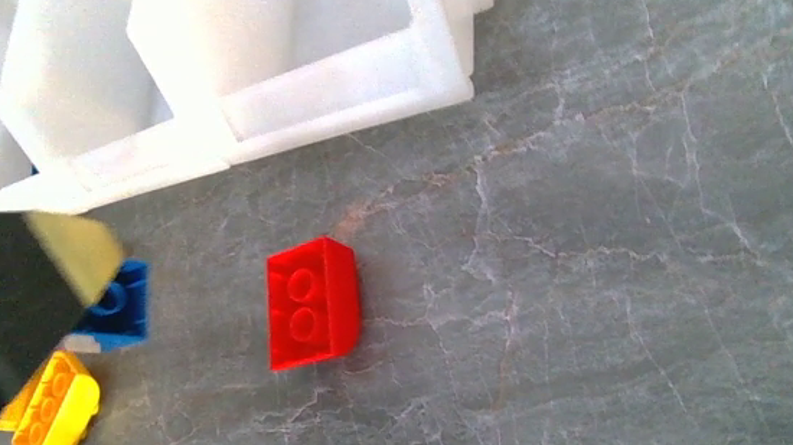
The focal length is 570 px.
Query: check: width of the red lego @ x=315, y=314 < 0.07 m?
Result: yep
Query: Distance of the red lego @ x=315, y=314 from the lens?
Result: approx. 0.22 m
